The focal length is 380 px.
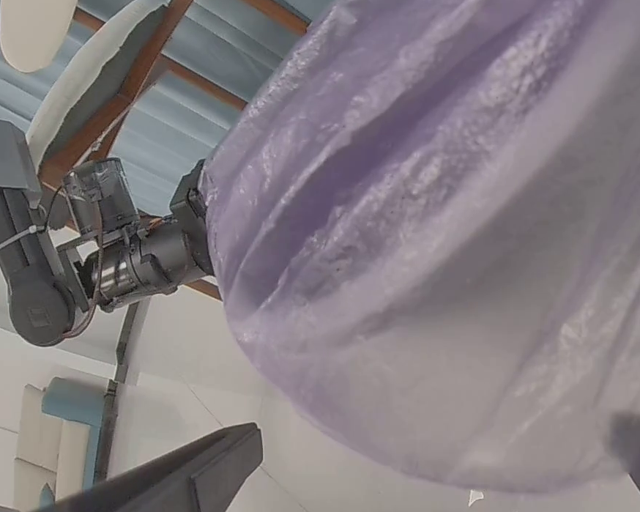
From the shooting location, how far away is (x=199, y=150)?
4.292ft

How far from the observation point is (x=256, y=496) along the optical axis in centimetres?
57.9

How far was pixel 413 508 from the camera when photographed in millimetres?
311

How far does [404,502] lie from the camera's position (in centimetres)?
32.3

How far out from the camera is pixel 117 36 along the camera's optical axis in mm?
425

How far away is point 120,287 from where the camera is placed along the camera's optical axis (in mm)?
326

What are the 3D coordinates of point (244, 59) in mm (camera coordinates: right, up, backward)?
(-181, 416, -790)

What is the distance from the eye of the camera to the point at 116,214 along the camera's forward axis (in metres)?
0.320

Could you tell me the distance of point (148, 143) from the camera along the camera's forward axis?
4.517 ft

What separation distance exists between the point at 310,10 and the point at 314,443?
0.640m

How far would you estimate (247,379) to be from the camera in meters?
0.757

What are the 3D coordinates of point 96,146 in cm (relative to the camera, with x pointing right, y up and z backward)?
(-31.5, 14.2, -50.3)

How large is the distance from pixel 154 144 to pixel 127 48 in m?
0.971

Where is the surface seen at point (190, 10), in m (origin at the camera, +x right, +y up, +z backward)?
(-0.273, 0.453, -0.661)
